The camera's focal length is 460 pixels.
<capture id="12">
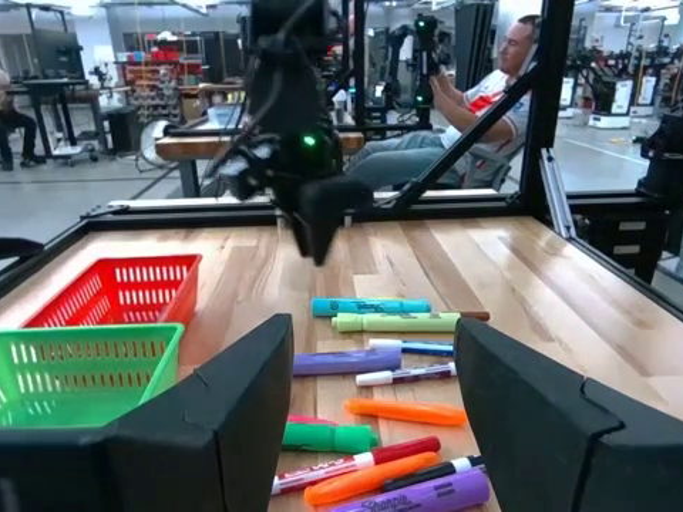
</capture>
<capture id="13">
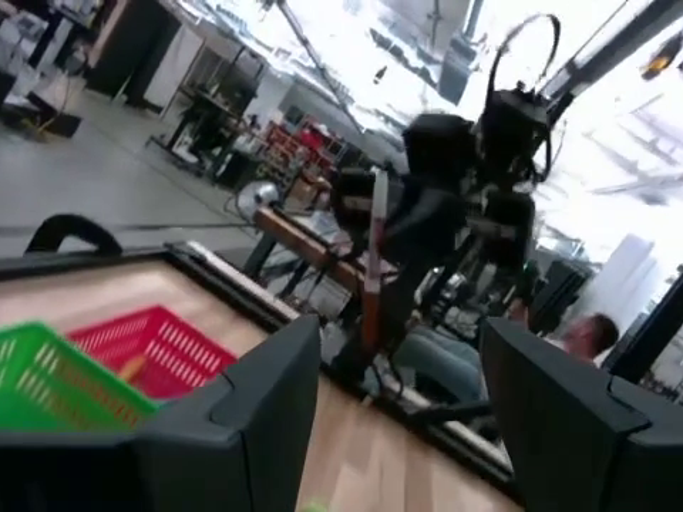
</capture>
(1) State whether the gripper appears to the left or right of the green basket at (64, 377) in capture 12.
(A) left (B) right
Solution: B
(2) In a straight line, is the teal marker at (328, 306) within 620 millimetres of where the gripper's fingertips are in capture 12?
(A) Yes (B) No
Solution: A
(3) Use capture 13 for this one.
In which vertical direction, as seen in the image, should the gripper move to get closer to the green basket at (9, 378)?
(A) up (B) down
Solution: B
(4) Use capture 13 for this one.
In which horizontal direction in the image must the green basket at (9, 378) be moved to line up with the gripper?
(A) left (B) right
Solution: B
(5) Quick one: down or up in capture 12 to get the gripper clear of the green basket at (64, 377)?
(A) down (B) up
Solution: B
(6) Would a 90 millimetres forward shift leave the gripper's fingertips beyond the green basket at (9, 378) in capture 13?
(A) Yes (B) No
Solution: B
